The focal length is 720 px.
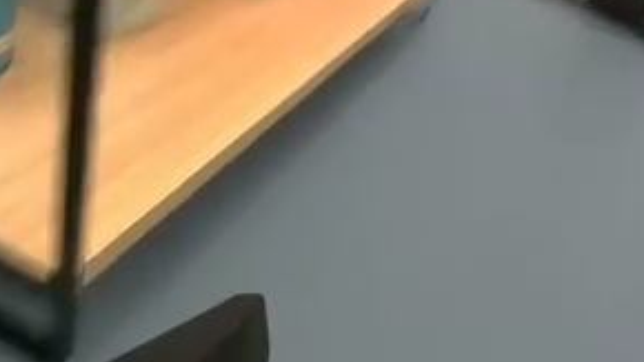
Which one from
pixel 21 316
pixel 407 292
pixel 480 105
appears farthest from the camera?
pixel 480 105

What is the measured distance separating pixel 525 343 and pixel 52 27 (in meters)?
0.259

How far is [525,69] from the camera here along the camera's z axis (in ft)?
1.842

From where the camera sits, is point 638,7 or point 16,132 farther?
point 638,7

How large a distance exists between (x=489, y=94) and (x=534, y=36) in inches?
5.49

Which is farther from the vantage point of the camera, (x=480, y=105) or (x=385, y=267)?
(x=480, y=105)

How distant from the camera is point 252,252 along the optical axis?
332mm

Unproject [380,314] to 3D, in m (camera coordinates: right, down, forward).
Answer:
(0.027, 0.060, 0.322)

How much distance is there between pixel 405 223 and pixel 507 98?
0.186 meters

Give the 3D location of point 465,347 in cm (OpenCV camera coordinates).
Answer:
(6.5, 7.6, 31.9)

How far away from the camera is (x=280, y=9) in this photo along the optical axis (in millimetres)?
418

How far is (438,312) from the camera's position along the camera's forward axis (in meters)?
0.331

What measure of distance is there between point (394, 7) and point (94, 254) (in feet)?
0.937

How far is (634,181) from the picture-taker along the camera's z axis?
18.61 inches

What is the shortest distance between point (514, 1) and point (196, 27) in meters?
0.399

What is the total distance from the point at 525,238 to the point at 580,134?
5.83 inches

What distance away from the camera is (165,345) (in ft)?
0.288

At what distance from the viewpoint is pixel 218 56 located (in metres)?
0.362

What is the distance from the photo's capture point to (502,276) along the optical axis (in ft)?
1.189

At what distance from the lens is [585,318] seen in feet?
1.160

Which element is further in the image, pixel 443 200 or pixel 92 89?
pixel 443 200

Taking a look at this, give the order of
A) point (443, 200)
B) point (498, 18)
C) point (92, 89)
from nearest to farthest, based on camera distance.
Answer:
1. point (92, 89)
2. point (443, 200)
3. point (498, 18)

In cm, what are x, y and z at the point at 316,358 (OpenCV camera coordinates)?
(-0.1, 7.2, 29.2)
